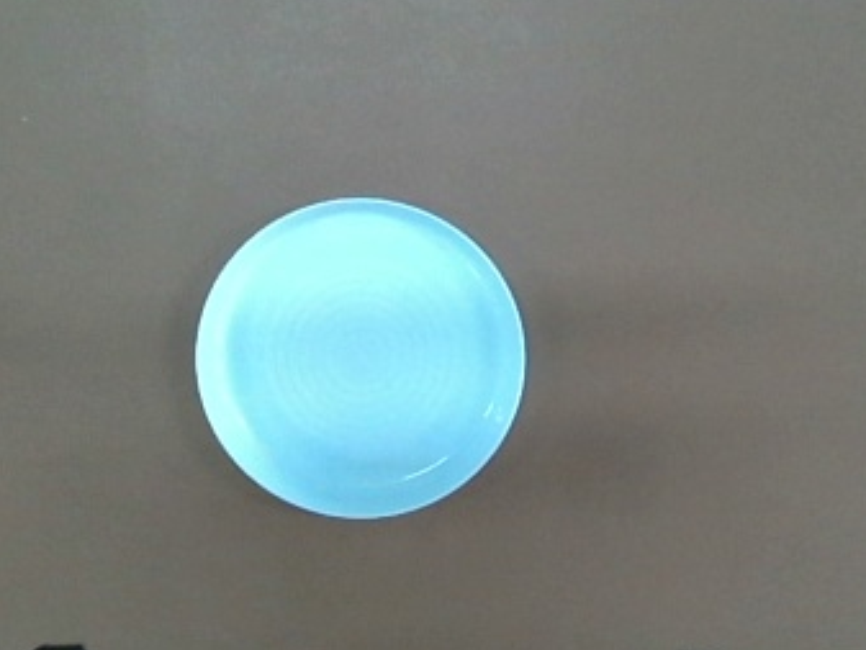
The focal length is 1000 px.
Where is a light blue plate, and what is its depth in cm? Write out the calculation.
Position in the image: (361, 330)
Edges: (196, 358), (522, 358)
Apparent span = 522 - 196 = 326 px
Physical span ~ 18.4 cm
Distance from the camera = focal length * physical span / apparent span = 1000 * 18.4 / 326 = 56.4 cm
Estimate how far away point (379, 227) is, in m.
0.558
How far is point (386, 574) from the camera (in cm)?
60.3
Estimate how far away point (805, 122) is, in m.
0.571
